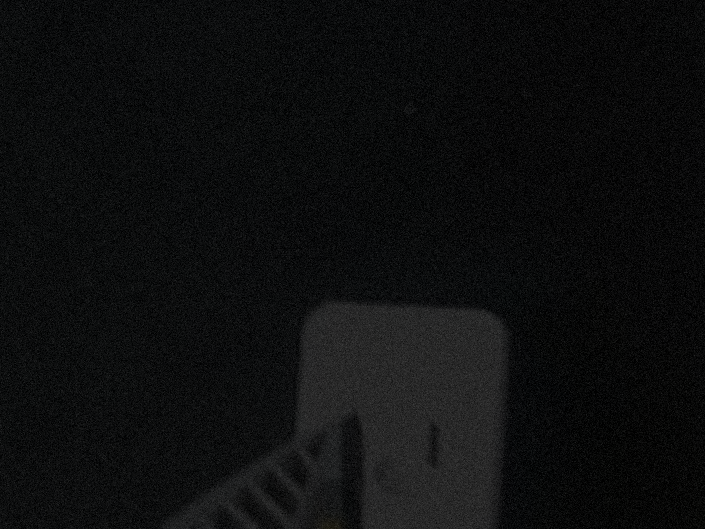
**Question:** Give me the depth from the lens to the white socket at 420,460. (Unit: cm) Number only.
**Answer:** 12.2

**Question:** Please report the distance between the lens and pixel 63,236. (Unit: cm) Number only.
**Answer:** 17.3

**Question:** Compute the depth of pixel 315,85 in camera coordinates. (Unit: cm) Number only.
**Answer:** 16.6

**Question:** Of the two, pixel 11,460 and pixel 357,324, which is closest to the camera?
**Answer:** pixel 357,324

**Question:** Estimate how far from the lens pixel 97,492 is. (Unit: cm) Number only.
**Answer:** 16.6

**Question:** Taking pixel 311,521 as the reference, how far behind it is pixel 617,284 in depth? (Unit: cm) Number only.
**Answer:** 4.5

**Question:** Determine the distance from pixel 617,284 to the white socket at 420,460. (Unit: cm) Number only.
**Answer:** 5.1

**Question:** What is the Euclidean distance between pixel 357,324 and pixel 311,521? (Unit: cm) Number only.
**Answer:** 2.9

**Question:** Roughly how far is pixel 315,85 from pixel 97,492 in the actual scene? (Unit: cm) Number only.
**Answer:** 7.9

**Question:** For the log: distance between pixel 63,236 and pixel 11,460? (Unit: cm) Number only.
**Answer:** 4.0

